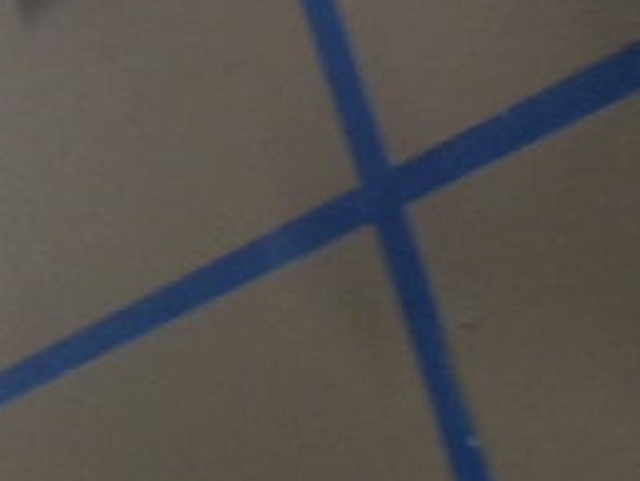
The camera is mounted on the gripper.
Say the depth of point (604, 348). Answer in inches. 9.8
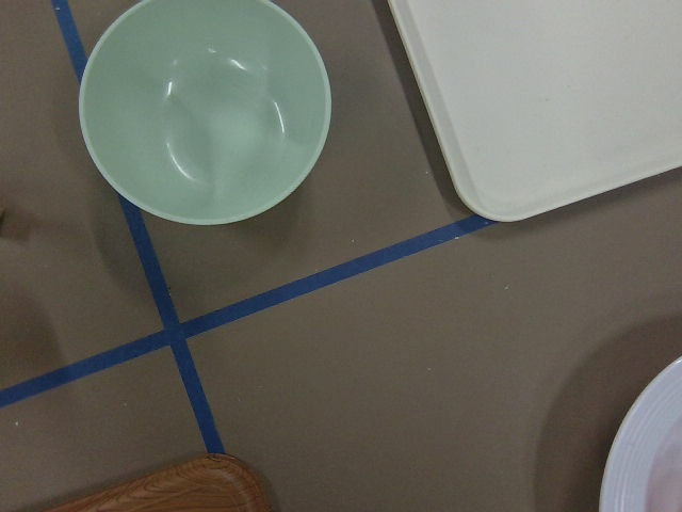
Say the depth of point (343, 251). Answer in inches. 12.6
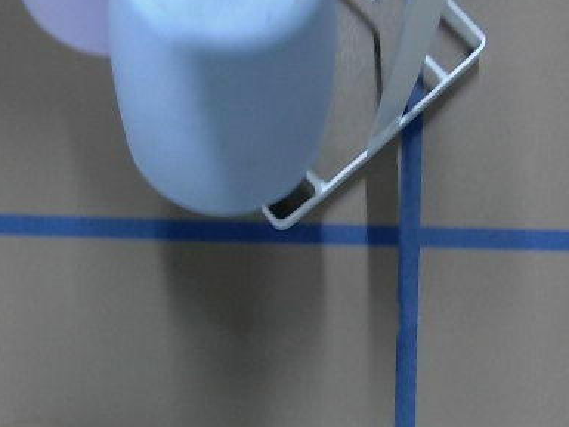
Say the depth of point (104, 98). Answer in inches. 13.4
